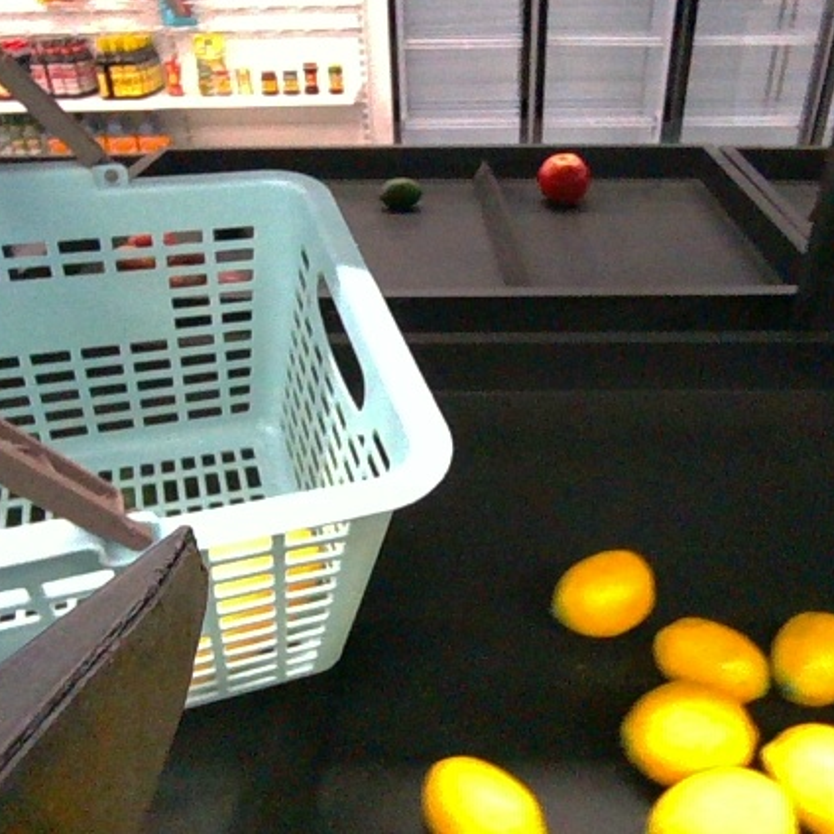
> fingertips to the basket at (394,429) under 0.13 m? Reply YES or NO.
NO
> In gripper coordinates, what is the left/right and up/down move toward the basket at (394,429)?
left 0.030 m, then down 0.125 m
